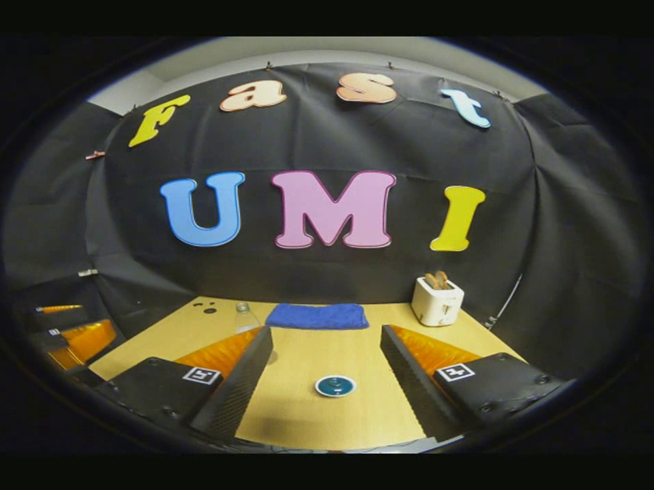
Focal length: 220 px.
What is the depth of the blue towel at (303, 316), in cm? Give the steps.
Real size ≈ 37.7 cm
Endpoints: (268, 316), (365, 316)
Size in the image = 365 − 268 = 97 px
Distance from the camera = focal length × real size ÷ size in the image = 220 × 37.7 ÷ 97 = 85.5 cm
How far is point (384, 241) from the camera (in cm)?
75.0
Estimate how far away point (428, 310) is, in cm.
68.1
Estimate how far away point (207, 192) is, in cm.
69.7
